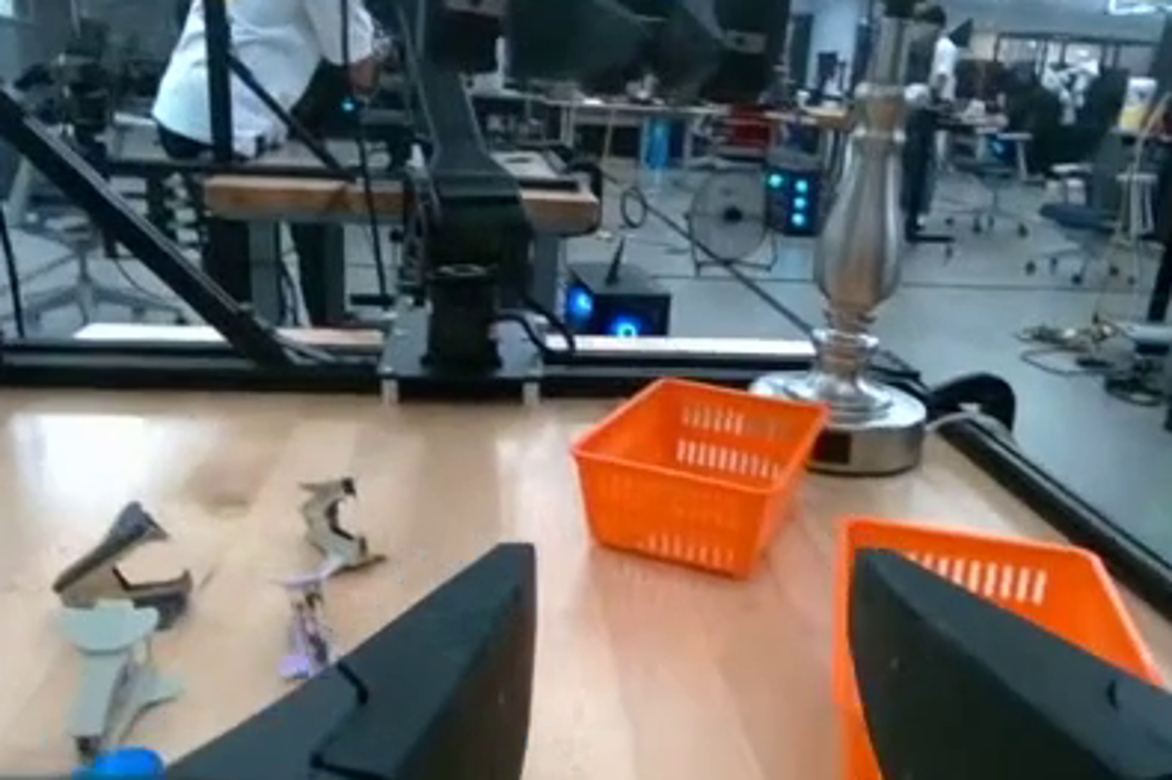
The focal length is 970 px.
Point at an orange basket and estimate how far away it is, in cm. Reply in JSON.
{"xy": [740, 455], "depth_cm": 62.3}
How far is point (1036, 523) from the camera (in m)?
0.591
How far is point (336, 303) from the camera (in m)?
2.277
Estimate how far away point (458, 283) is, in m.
0.734
